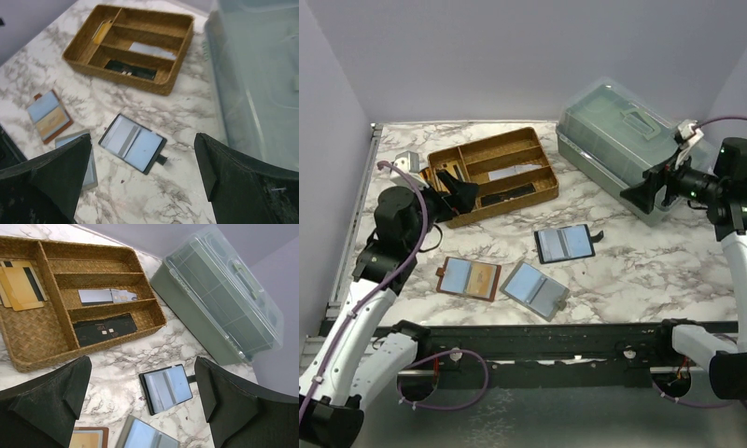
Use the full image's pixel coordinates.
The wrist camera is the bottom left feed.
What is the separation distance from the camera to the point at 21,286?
37.4cm

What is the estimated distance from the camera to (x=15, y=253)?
1.265ft

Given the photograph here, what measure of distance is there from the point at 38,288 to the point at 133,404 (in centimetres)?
33.5

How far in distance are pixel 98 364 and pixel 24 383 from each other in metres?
0.332

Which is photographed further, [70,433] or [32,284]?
[32,284]

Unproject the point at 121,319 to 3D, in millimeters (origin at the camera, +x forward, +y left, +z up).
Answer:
(492, 78, 52)

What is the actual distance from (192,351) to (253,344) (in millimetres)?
183

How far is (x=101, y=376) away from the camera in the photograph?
410mm

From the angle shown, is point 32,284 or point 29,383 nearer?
point 29,383

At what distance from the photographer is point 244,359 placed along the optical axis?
22.26 inches

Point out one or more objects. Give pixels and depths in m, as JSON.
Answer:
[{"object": "black card", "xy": [103, 329], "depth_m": 0.448}]

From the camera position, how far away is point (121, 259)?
0.560 metres

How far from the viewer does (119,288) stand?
0.531 m

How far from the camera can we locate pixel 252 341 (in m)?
0.535

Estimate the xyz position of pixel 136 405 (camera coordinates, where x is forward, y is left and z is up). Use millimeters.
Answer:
(431, 33, -158)

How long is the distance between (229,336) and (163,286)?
25.8 cm

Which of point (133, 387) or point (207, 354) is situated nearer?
point (133, 387)

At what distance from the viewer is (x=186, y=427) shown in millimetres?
486
